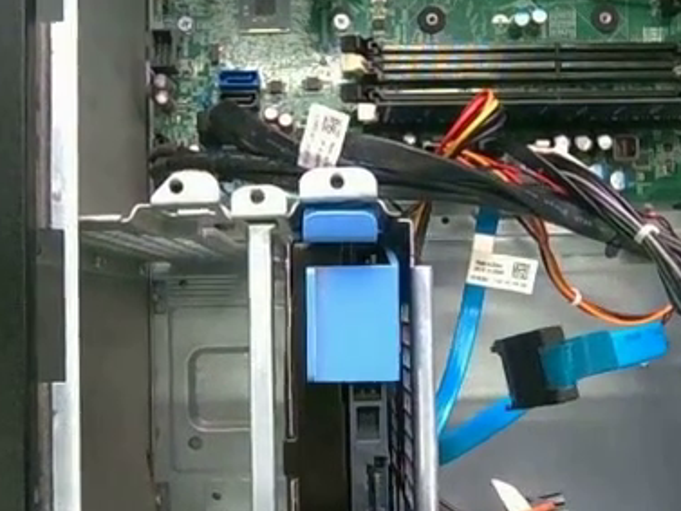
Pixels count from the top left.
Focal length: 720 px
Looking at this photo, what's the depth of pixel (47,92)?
roughly 15.2 centimetres
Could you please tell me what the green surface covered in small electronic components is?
A computer motherboard
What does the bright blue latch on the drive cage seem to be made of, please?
Plastic
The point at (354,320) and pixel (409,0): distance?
roughly 19.6 centimetres
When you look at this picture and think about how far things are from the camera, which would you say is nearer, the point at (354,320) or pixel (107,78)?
the point at (354,320)
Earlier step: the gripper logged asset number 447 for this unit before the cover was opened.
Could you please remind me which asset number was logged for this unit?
The asset number logged was 447.
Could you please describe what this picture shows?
It shows the inside of an open desktop computer case, with a green circuit board at the top, bundles of cables, and a metal drive cage with a blue latch.
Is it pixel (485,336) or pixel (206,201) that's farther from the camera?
pixel (485,336)
